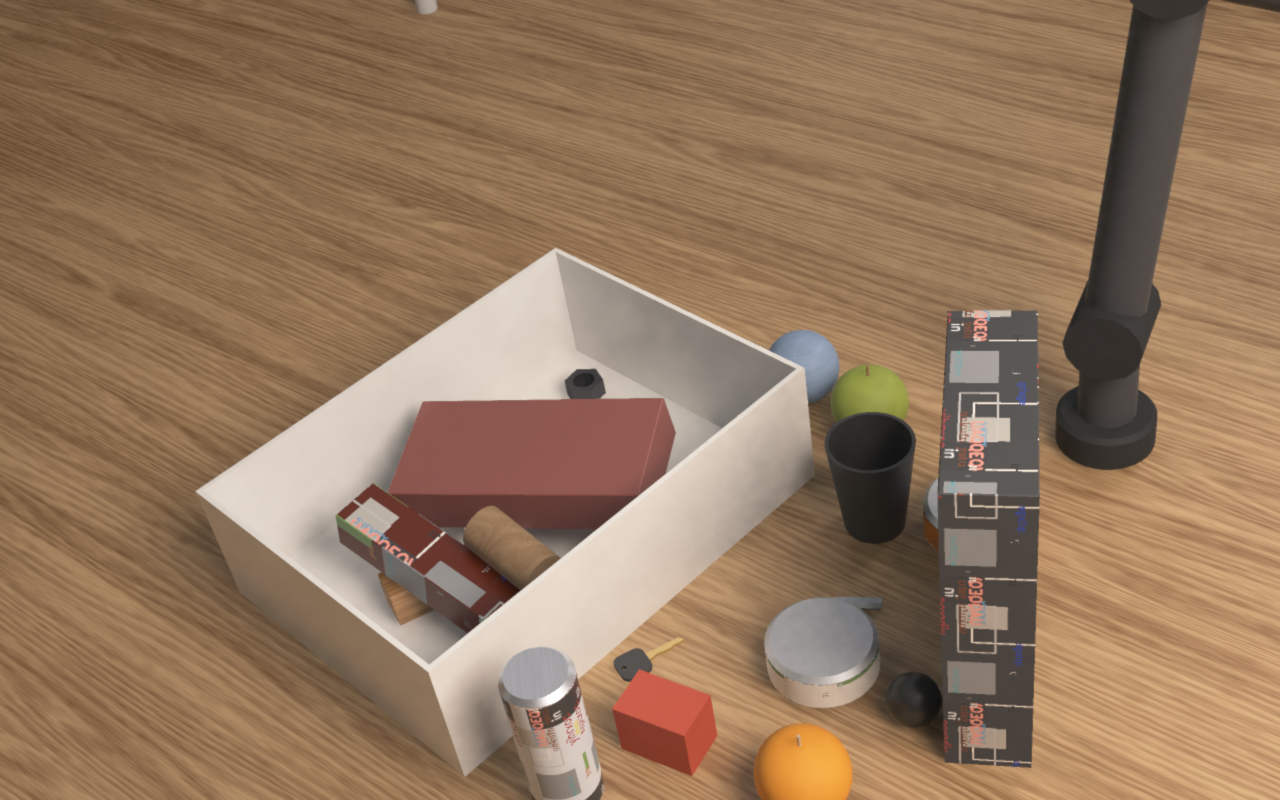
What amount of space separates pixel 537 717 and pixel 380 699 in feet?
0.707

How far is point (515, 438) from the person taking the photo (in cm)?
132.6

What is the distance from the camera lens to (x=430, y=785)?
1.177 metres

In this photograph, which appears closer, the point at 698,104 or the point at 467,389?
the point at 467,389

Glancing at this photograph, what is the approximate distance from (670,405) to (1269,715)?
578mm

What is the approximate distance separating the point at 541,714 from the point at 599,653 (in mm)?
189

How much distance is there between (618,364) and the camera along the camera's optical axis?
1499 millimetres

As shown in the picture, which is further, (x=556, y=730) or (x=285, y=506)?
(x=285, y=506)

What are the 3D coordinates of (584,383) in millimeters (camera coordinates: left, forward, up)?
(52, 1496, 15)

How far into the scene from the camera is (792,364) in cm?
129.8

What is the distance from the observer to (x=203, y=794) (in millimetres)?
1200

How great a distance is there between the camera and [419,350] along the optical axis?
139.3cm

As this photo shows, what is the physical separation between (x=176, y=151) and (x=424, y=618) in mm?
906

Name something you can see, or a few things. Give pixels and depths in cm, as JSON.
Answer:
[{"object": "ball", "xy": [913, 699], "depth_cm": 113.1}, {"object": "box", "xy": [533, 459], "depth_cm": 130.4}]

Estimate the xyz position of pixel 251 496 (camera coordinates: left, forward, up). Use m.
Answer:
(0.321, 1.320, -0.080)

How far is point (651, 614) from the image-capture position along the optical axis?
4.174 ft

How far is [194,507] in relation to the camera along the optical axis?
1451 mm
